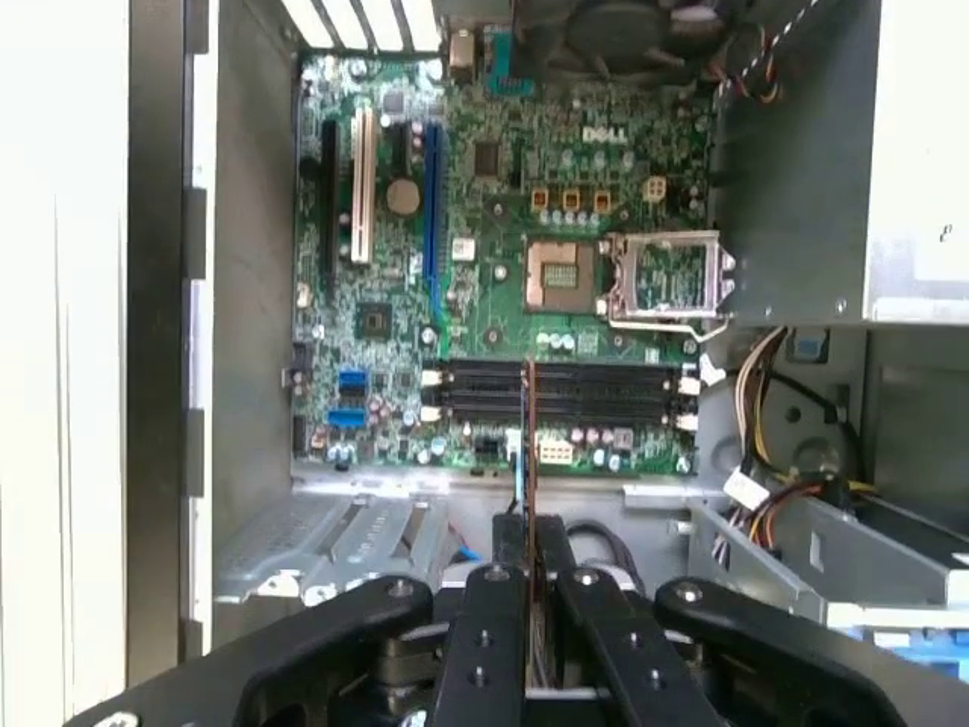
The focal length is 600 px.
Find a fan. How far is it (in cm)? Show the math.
Pixel: (630, 41)
Edge pixels: (515, 43), (722, 43)
Span in the image = 722 − 515 = 207 px
Actual span ≈ 9.1 cm
Depth = focal length × actual span / span in the image = 600 × 9.1 / 207 = 26.4 cm
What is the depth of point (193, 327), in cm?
21.0
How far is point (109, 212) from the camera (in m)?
0.368
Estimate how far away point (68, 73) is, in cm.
36.4
